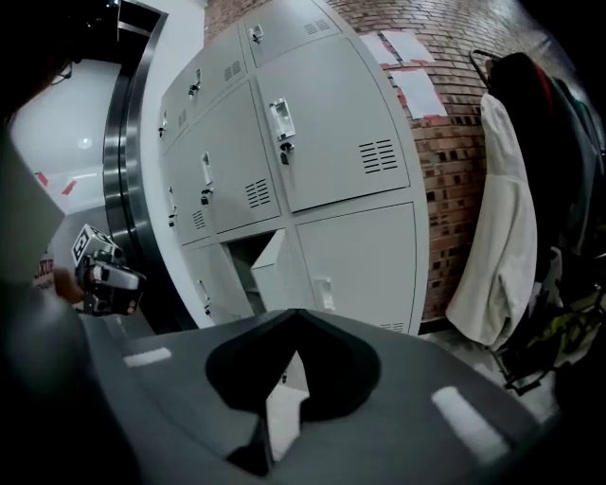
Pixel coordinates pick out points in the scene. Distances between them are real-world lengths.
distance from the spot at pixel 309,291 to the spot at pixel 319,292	1.2 inches.
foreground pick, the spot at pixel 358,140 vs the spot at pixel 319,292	The spot at pixel 358,140.
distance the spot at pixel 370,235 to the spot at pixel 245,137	15.8 inches.
